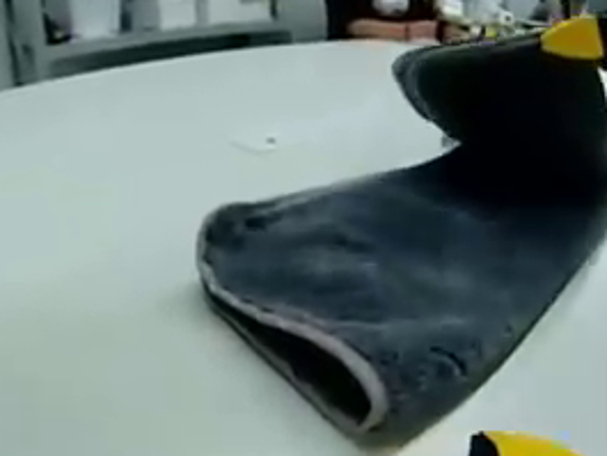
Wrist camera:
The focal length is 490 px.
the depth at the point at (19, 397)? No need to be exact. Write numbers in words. seven inches
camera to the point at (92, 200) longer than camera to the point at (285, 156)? nope
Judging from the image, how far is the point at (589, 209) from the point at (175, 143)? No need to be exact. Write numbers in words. sixteen inches
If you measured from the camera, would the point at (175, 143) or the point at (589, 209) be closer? the point at (589, 209)
